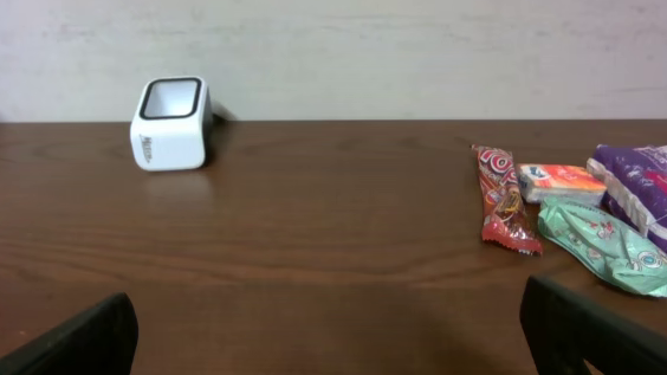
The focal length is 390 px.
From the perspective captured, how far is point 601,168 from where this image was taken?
1.338 ft

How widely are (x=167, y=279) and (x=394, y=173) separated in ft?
0.921

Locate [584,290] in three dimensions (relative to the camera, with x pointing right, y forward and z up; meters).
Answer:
(0.202, 0.316, -0.083)

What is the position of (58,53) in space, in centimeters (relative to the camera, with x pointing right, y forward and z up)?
(-42.1, 56.1, 20.5)

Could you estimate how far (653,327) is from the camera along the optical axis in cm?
28.7

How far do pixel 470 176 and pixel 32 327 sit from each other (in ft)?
1.474

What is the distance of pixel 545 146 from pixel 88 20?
0.674 m

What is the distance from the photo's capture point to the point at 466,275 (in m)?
0.330

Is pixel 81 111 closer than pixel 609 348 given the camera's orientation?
No

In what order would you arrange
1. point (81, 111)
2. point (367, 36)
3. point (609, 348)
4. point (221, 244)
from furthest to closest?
point (81, 111)
point (367, 36)
point (221, 244)
point (609, 348)

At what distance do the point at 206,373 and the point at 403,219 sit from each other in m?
0.230

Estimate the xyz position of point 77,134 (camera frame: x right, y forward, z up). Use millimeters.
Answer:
(-401, 578, 83)

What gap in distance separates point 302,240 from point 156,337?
0.148m

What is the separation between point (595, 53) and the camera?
55.1cm

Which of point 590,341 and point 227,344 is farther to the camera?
point 227,344

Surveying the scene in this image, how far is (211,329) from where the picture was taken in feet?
0.932

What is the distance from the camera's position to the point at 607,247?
1.045 ft

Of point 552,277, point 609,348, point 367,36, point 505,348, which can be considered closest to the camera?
point 609,348

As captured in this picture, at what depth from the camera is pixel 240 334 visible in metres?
0.280

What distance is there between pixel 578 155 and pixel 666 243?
201 millimetres

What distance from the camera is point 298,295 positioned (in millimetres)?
312

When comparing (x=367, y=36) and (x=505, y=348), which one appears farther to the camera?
(x=367, y=36)

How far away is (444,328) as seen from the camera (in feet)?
0.936
